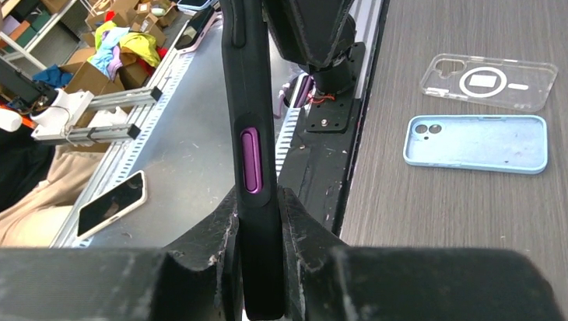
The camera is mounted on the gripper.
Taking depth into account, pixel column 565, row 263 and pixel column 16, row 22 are 150.9 inches apart.
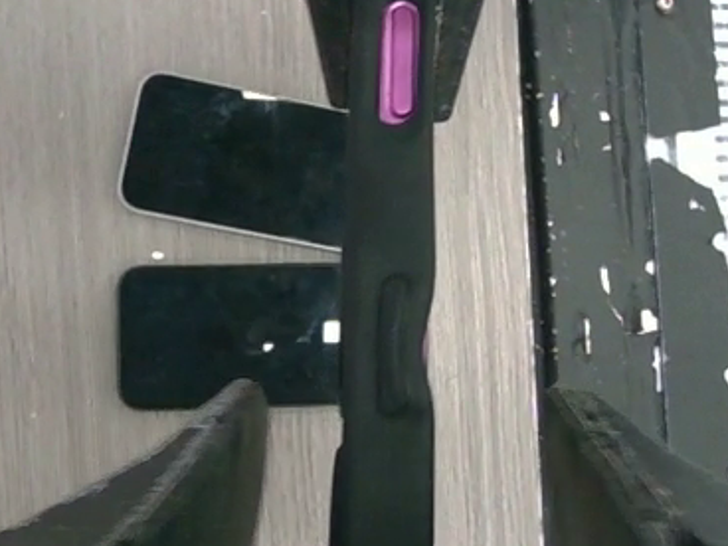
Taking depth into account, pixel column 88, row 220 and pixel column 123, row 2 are 4.3 inches apart.
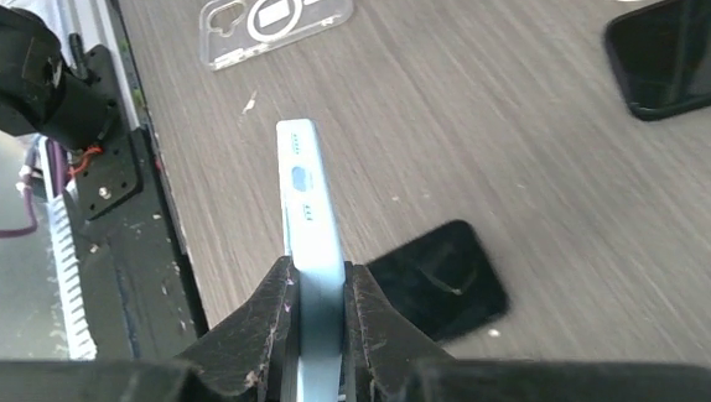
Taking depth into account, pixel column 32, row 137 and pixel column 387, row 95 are 15.9 inches apart.
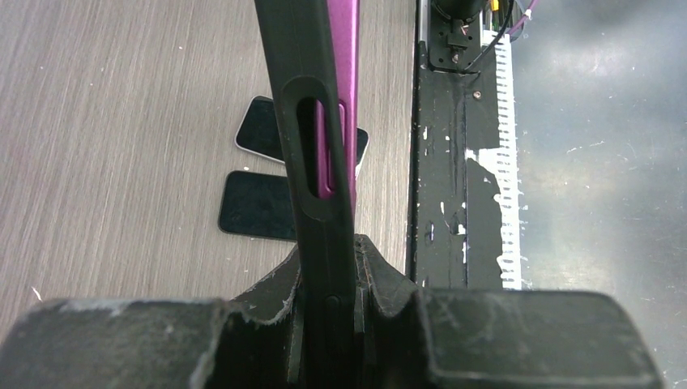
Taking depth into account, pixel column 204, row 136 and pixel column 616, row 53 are 22.7 inches apart.
